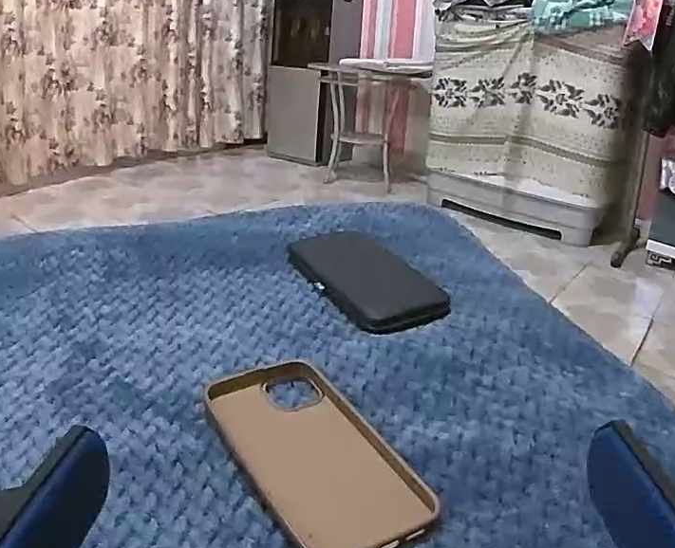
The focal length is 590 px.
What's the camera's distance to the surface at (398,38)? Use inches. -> 111.7 in
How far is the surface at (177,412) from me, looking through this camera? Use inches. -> 13.1 in
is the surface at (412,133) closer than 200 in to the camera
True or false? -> true
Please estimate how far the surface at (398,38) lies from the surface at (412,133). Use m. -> 0.529 m
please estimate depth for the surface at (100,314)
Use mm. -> 432 mm
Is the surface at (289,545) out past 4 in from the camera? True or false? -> true
